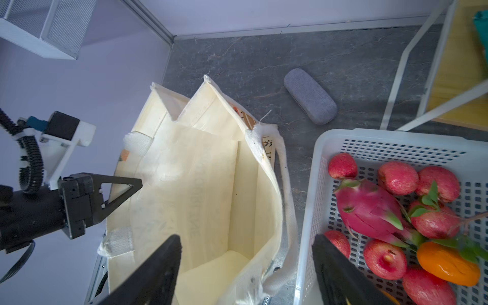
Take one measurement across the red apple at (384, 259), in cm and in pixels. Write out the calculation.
Physical size ~ 5.6 cm
Edge pixels: (379, 276), (390, 244)
Size in pixels = sqrt((390 - 379)**2 + (276 - 244)**2) = 34 px
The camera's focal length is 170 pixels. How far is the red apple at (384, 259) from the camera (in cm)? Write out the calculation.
Distance from the camera = focal length * physical size / size in pixels = 170 * 5.6 / 34 = 28.0 cm
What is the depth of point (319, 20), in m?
0.470
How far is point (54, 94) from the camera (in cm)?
46.4
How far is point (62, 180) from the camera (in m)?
0.219
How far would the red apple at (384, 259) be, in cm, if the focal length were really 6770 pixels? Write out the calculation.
Distance from the camera = focal length * physical size / size in pixels = 6770 * 5.6 / 34 = 1115.1 cm
